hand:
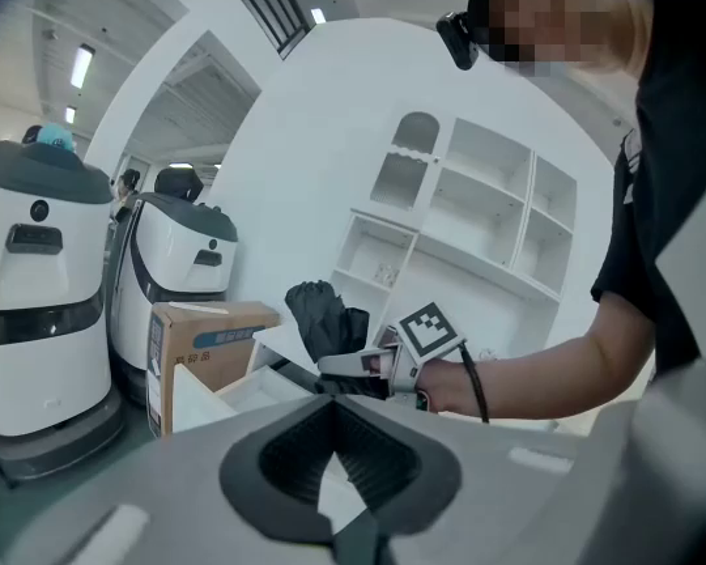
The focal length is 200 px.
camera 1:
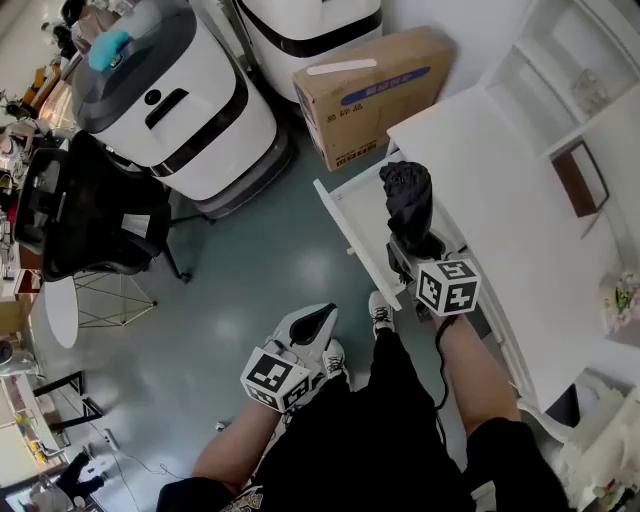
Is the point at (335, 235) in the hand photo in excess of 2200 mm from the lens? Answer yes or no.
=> no
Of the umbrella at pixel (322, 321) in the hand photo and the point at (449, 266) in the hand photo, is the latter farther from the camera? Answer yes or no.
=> yes
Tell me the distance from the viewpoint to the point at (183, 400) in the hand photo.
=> roughly 239 mm
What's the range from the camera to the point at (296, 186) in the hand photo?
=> roughly 1148 mm
